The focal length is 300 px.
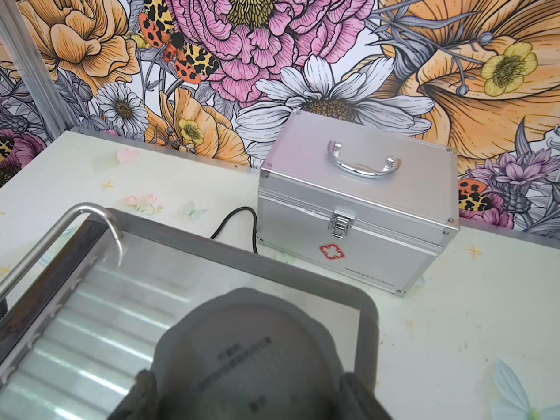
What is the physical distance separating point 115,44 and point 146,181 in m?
0.246

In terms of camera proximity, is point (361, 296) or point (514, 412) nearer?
point (361, 296)

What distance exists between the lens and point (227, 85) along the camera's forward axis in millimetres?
553

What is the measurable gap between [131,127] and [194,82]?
215 millimetres

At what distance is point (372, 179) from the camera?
1.393 ft

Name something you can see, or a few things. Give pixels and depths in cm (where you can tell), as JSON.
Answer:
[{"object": "silver case", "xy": [360, 205], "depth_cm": 40.3}, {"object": "grey dome cap", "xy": [236, 342]}, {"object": "ribbed top tray", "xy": [88, 338], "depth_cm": 15.1}]

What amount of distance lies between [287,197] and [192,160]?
30.5cm

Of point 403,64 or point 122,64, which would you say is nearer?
point 403,64

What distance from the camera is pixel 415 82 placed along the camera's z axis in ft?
1.613

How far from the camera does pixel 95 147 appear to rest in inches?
25.60

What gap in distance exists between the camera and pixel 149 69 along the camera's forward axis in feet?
1.833

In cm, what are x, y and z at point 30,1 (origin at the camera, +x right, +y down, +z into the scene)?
(-46.6, -36.2, 51.2)

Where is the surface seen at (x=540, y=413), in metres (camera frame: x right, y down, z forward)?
(0.329, 0.243, 0.412)

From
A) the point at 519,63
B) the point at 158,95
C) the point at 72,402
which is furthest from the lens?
the point at 158,95

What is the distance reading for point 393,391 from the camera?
15.91 inches

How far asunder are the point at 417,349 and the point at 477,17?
1.396ft

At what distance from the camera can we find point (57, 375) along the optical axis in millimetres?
139

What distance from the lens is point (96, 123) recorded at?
679mm
